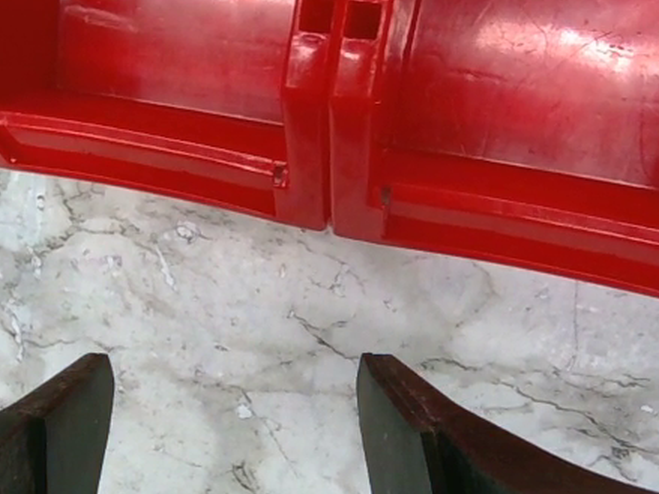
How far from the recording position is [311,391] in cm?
24.2

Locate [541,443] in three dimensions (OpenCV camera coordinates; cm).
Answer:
(7.3, 6.9, 23.1)

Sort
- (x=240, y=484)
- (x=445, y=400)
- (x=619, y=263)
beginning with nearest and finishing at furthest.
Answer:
(x=445, y=400) → (x=619, y=263) → (x=240, y=484)

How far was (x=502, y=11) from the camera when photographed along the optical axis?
7.98 inches

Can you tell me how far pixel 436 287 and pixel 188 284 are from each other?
0.296ft

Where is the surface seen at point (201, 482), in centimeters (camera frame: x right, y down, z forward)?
(-5.3, 9.7, 25.9)

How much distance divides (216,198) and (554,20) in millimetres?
112

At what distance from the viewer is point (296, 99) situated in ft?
0.469

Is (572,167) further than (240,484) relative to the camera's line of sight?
No

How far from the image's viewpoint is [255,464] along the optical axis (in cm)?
25.3

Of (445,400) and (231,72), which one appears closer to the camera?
(445,400)

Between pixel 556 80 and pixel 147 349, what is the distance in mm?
172

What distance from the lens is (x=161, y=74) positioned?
222 millimetres

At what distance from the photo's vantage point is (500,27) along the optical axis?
8.03 inches

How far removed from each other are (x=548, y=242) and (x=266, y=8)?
0.115 metres

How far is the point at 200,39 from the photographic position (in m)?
0.219

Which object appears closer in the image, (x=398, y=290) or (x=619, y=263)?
(x=619, y=263)

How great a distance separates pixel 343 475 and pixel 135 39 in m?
0.176

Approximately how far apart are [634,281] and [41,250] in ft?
0.676

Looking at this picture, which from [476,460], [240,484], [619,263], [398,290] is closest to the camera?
[476,460]

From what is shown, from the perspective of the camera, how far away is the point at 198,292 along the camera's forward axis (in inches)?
9.47

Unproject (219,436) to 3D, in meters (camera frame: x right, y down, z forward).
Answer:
(-0.044, 0.076, 0.253)

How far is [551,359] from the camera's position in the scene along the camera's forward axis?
22.4 cm
